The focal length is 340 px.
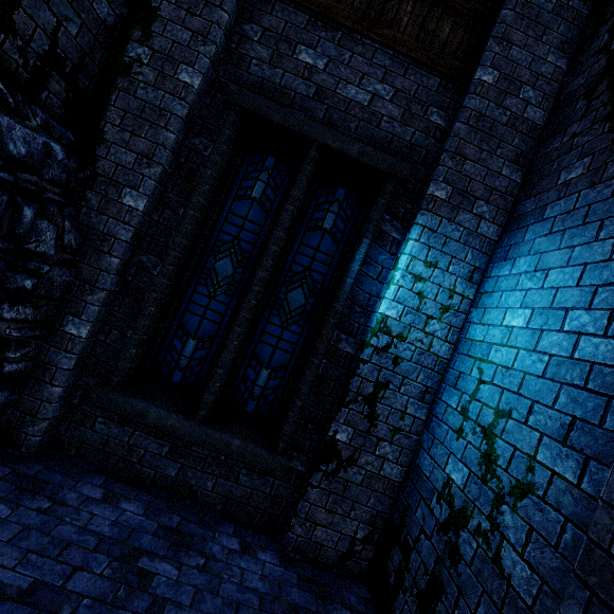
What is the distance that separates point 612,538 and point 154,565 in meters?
3.31

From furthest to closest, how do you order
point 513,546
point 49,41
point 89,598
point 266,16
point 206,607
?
point 266,16 → point 49,41 → point 206,607 → point 89,598 → point 513,546

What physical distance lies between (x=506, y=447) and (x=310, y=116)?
3.99 metres

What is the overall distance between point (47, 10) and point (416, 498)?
5.82 m

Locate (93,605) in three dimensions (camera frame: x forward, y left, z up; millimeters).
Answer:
(2530, 1529, -2138)

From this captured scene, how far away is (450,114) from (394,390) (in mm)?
3442

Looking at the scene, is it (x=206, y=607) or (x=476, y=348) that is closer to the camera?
(x=206, y=607)

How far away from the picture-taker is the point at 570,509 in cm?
201

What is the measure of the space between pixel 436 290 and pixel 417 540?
100 inches

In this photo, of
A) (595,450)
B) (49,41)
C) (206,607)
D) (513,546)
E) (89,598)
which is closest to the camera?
(595,450)

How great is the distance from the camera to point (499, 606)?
2221 millimetres

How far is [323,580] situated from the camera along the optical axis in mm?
3616

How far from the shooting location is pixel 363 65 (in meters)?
4.07

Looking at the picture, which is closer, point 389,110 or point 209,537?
point 209,537

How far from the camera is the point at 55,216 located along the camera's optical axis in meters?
3.40

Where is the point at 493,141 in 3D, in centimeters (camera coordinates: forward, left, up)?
(385, -219, 194)

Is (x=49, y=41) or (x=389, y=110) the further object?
(x=389, y=110)

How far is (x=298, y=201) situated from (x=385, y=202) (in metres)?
1.04

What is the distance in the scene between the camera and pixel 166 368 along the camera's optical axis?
14.3ft

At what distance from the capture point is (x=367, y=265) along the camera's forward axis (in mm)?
4086

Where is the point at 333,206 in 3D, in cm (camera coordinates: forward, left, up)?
(443, -36, 132)

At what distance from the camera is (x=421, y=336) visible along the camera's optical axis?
12.6 ft

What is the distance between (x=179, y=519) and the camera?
366 centimetres
